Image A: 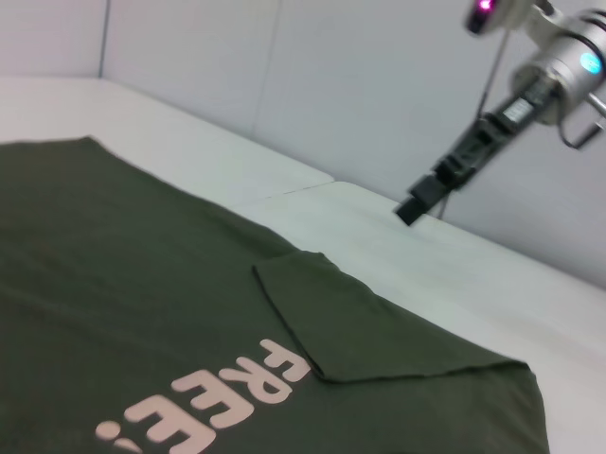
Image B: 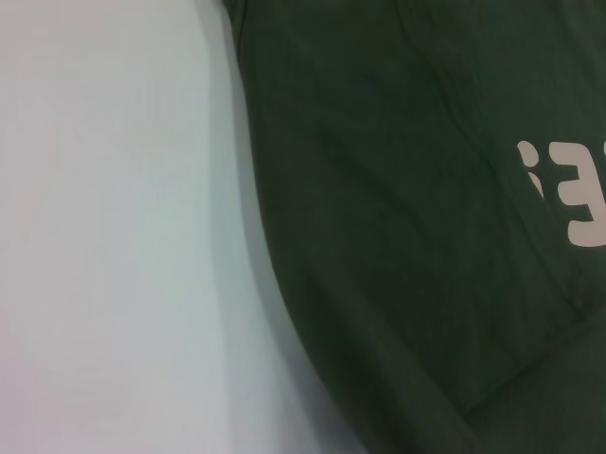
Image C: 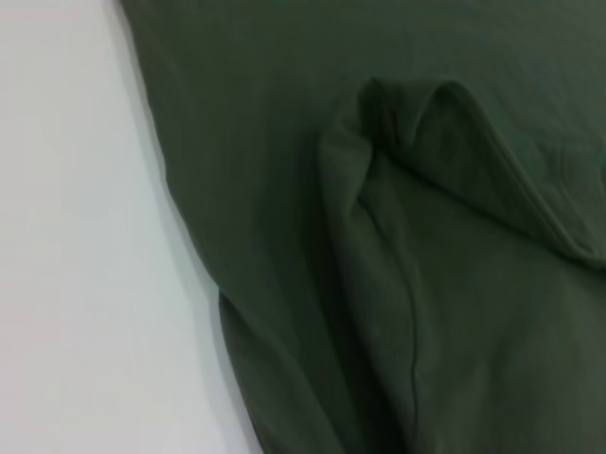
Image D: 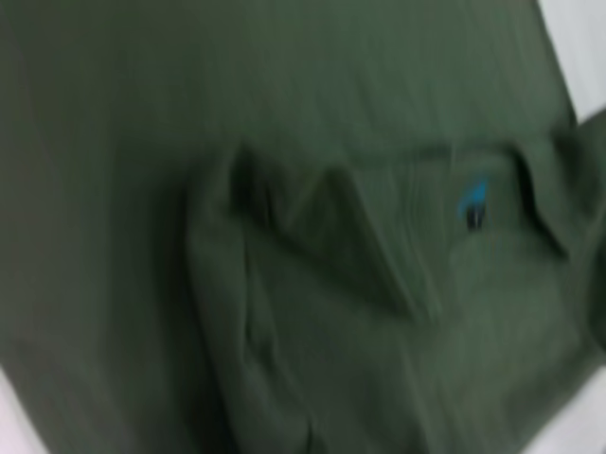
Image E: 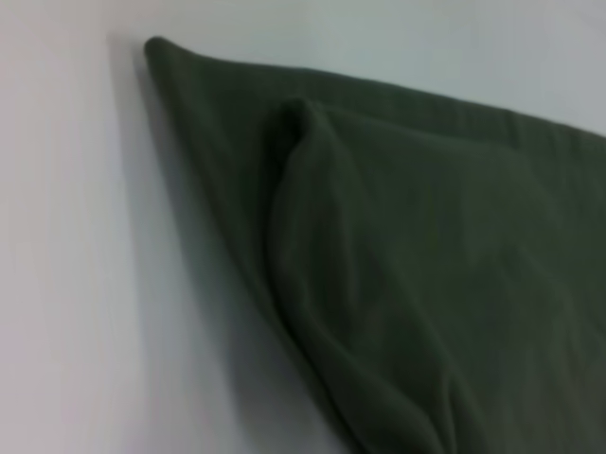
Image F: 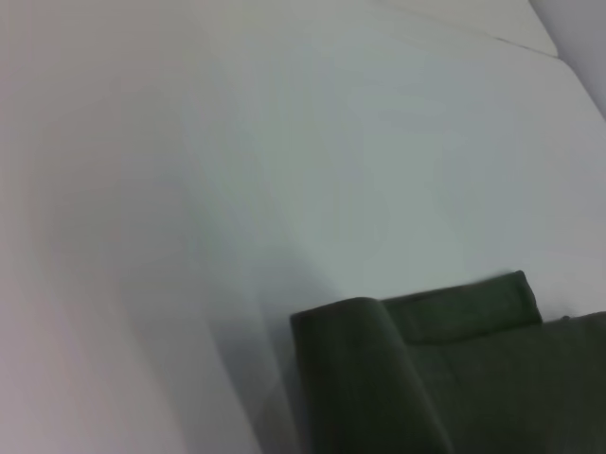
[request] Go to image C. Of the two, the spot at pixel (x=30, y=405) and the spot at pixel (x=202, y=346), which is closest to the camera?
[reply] spot at pixel (x=30, y=405)
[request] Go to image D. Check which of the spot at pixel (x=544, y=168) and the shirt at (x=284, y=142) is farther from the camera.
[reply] spot at pixel (x=544, y=168)
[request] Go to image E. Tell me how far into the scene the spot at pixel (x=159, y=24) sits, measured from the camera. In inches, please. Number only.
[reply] 10.0
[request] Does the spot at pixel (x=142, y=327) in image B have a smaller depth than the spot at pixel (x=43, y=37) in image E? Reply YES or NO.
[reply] YES
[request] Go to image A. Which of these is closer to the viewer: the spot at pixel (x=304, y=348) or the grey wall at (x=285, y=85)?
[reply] spot at pixel (x=304, y=348)
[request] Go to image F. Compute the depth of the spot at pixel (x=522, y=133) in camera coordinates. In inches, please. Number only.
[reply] 19.7
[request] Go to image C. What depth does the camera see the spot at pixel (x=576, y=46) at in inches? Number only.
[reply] 17.5
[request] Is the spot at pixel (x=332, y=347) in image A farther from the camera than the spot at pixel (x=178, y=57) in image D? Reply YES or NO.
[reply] YES
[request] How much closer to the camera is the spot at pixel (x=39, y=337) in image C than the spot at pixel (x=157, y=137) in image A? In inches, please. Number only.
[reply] 28.7
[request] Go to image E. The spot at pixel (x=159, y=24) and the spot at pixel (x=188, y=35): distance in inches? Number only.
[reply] 0.6
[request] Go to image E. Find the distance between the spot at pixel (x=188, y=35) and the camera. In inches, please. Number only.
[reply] 10.3
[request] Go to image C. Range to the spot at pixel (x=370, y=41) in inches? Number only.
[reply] 13.8
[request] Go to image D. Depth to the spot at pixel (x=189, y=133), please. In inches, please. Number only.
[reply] 10.0
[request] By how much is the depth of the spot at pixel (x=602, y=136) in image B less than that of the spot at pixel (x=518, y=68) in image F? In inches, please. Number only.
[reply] 10.7
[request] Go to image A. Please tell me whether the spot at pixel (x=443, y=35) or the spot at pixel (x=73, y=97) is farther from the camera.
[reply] spot at pixel (x=73, y=97)
